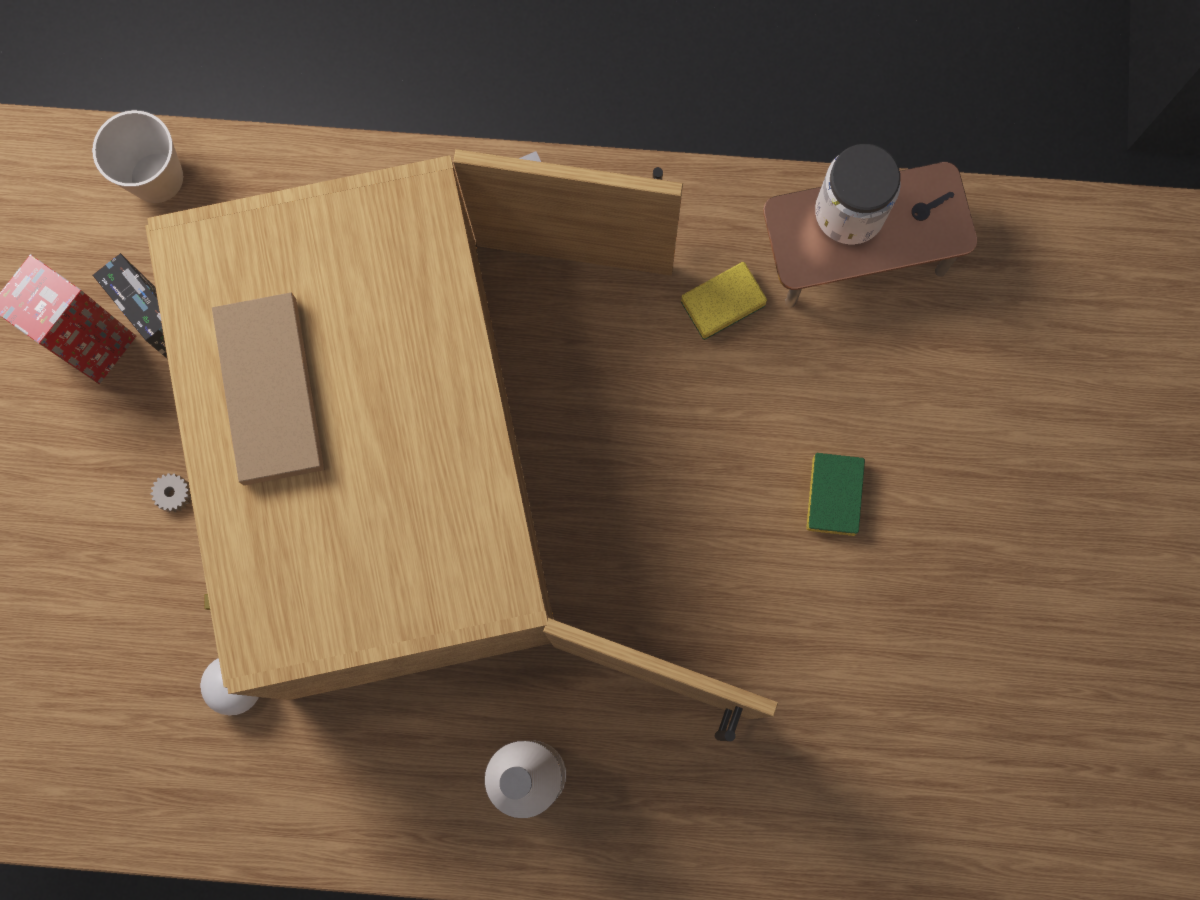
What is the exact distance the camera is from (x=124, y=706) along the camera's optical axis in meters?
1.778

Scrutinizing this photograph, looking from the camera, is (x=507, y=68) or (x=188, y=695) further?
(x=507, y=68)

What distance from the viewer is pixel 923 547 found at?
1801 mm

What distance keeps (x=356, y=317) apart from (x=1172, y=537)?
0.962 metres

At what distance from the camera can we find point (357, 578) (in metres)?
1.517

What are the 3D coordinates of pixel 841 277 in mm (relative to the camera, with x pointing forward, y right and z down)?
(1756, 271, -194)

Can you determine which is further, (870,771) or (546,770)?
(870,771)

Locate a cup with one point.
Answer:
(138, 156)

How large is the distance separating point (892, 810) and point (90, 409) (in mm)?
1035

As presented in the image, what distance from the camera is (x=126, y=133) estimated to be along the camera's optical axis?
183.6cm

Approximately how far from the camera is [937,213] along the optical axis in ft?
5.801

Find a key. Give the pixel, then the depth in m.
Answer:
[926,208], 1.766 m

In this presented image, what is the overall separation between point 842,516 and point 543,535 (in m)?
0.344

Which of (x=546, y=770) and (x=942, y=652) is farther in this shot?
(x=942, y=652)

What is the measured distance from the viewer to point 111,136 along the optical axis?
1.821 metres

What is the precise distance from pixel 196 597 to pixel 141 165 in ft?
1.736

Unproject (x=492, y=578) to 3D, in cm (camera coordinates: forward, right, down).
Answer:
(151.5, -10.4, 12.5)

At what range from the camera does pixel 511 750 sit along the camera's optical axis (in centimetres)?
156.5

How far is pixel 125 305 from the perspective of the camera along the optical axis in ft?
5.497
